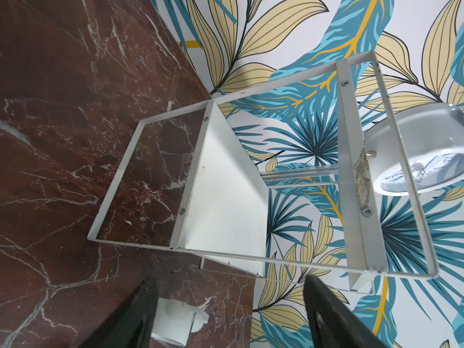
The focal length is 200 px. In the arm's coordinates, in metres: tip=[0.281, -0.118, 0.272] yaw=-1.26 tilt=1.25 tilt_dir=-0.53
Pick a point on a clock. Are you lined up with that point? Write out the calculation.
Clock: pixel (446, 152)
Going straight down, the gripper lands at: (0, 251)
Gap right in the picture ≈ 0.141 m
Gap up in the picture ≈ 0.082 m
Picture right, in the arm's axes = (cos(yaw), sin(yaw)) = (cos(-1.26), sin(-1.26)) = (0.306, -0.952)
Picture up, in the arm's axes = (-sin(yaw), cos(yaw)) = (0.952, 0.306)
Move = gap right × picture right + gap up × picture up = 0.141 × (0.306, -0.952) + 0.082 × (0.952, 0.306) = (0.121, -0.109) m
Target = tip + move = (0.281, -0.118) + (0.121, -0.109) = (0.402, -0.227) m
Length of the move = √(0.121² + (-0.109)²) = 0.163 m
Lined up (within 0.02 m)? 0.163 ≥ 0.02, so no
